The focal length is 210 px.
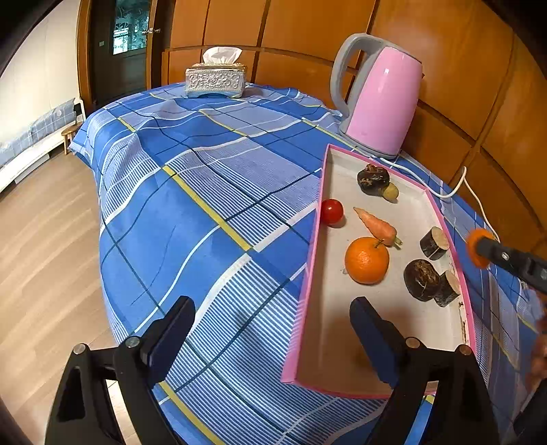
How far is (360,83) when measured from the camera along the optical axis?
0.929ft

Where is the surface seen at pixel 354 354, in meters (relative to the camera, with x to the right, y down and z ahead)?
(0.060, 0.084, 0.127)

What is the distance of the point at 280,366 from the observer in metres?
0.140

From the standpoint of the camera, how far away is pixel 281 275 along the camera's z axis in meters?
0.162

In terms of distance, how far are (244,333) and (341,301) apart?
0.079 meters

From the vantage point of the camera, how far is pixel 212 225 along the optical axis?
0.182 m

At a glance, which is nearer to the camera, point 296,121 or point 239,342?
point 239,342

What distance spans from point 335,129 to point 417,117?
25.1 centimetres

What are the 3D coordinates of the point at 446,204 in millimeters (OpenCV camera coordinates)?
(370, -72, 327)

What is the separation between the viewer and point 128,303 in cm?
17.4

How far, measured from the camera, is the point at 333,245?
0.620ft

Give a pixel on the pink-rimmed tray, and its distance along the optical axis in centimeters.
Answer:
(309, 274), 13.2 centimeters

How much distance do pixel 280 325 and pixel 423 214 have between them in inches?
10.68

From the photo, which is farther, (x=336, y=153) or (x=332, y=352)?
(x=336, y=153)

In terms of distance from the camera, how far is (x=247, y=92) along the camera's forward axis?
525mm

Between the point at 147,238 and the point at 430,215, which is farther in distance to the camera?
the point at 430,215

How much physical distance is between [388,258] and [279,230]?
0.323ft

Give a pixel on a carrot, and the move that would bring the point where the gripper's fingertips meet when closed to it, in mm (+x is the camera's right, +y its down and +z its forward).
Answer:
[375,226], offset (105, -47, 65)

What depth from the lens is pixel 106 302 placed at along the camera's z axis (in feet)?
0.564
